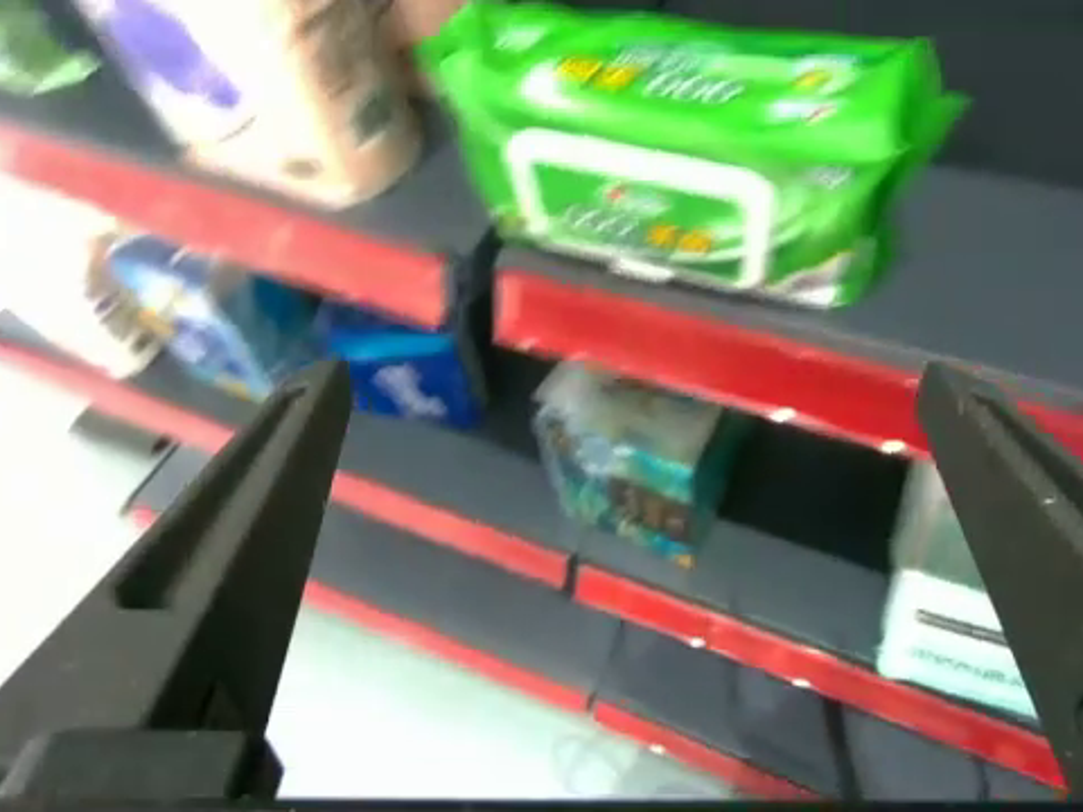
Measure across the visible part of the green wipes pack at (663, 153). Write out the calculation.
Physical size ≈ 19.4 cm
Endpoints: (458, 134), (907, 177)
Apparent size = sqrt((907 - 458)^2 + (177 - 134)^2) = 451 px
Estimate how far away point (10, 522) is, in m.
1.283
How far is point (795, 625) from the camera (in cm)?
67.2
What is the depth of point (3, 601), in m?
1.223
